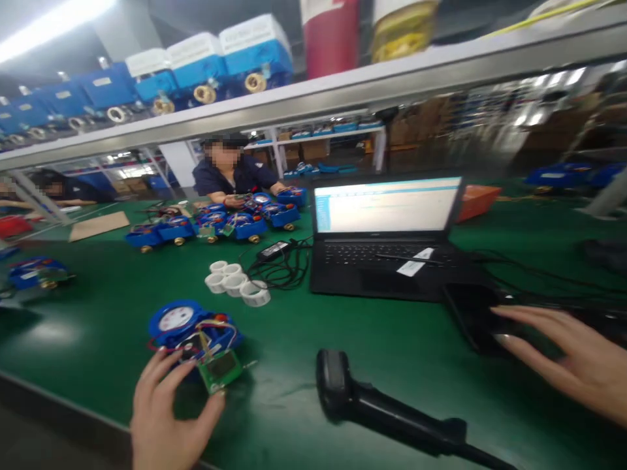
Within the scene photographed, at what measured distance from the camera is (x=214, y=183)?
3.194 feet

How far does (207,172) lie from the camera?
96.0 centimetres

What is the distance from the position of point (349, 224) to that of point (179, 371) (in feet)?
1.773

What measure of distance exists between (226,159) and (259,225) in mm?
612

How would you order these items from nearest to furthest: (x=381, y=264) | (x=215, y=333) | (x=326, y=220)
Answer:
1. (x=215, y=333)
2. (x=381, y=264)
3. (x=326, y=220)

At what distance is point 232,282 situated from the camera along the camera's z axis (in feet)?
1.442

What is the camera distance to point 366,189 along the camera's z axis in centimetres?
55.2

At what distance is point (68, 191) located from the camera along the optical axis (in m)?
1.268

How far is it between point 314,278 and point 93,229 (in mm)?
1261

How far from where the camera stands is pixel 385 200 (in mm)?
569

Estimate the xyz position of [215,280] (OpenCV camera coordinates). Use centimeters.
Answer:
(-23.0, 14.3, 44.3)

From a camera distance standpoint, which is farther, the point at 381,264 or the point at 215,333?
the point at 381,264

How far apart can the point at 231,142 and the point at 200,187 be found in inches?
13.15

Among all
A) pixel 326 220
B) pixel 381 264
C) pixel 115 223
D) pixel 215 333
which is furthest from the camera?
pixel 115 223

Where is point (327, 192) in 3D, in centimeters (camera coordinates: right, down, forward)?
(3.3, -15.0, 56.3)

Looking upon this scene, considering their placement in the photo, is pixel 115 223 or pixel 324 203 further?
pixel 115 223

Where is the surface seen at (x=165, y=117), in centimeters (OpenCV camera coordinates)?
(-27.7, -29.6, 33.2)

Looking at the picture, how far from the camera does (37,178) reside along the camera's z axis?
1.084 m

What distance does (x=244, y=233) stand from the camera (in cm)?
61.4

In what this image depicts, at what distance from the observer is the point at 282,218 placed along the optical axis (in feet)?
2.251

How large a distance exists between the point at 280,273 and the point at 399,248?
1.070 ft

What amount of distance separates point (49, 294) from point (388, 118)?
1082 mm

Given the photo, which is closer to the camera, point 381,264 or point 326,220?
point 381,264
